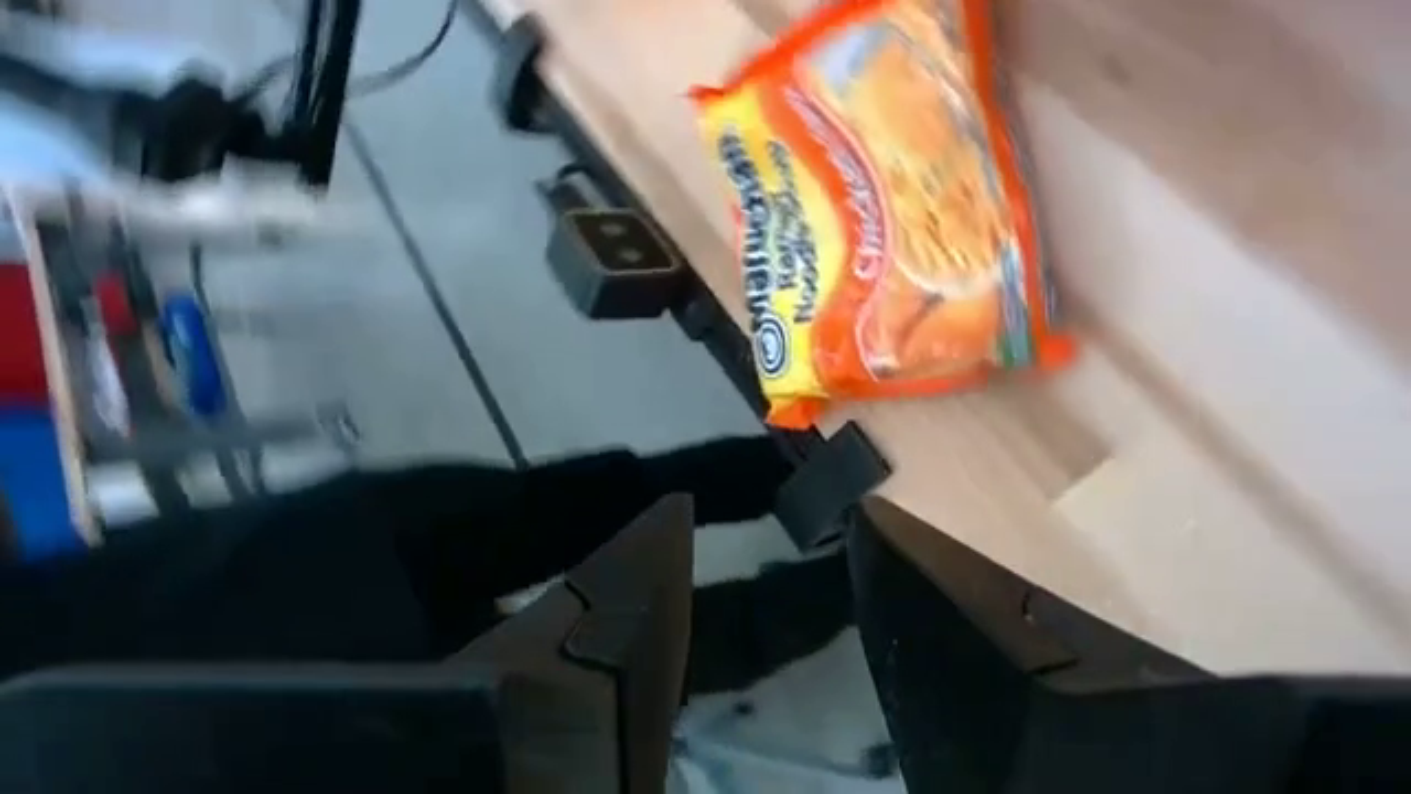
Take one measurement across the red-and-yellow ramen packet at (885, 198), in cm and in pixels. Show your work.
Actual size ≈ 10.0 cm
Edges: (738, 233), (1021, 166)
Size in the image = √((1021 − 738)² + (233 − 166)²) = 291 px
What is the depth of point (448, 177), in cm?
232.9
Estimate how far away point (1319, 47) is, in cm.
16.7
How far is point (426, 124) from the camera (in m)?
2.403
